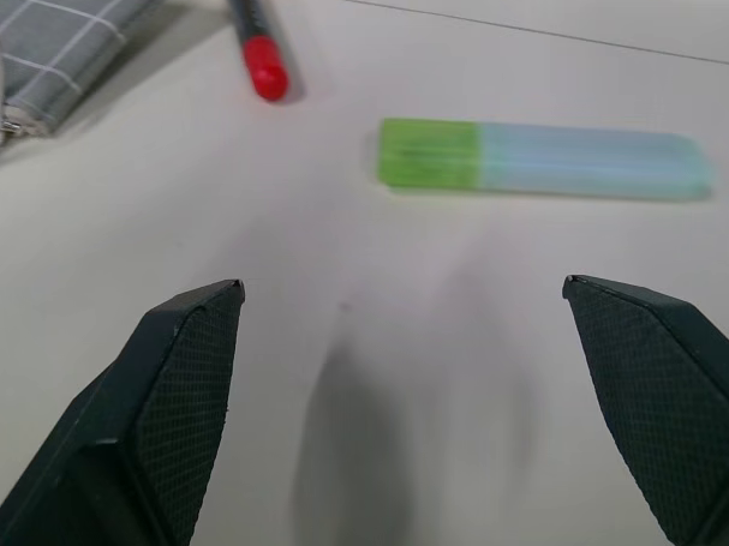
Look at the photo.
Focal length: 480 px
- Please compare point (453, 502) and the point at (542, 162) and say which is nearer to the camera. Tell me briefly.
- Point (453, 502) is closest.
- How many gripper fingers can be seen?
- Two gripper fingers can be seen.
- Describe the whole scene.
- A pale, slightly shiny surface is seen between two dark, textured gripper fingers. Near the top are a long green and pale blue object, a dark pen-like object with a red end, and part of a grey item with a white grid pattern. Nothing is being held by the gripper.
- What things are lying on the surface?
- A grey item with white grid lines, a dark pen-like object with a red end, and a long green and pale blue object.
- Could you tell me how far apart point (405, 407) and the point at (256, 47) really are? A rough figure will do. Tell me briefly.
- Approximately 17cm.
